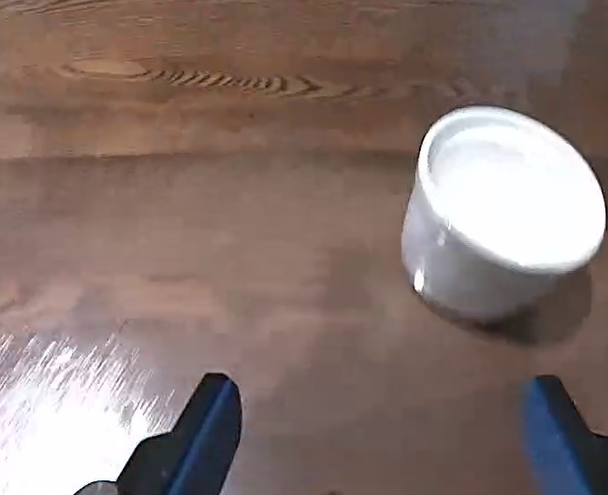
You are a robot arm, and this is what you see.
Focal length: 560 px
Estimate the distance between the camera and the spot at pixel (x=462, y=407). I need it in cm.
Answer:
22.6 cm
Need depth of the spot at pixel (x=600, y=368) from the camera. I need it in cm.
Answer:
24.0 cm
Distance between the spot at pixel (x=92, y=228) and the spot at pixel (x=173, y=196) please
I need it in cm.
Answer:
4.4 cm
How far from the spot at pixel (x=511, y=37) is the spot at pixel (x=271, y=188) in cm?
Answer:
24.4 cm
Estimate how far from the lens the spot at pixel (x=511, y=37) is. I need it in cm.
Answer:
38.8 cm
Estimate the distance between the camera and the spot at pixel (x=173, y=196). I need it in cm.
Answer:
27.2 cm
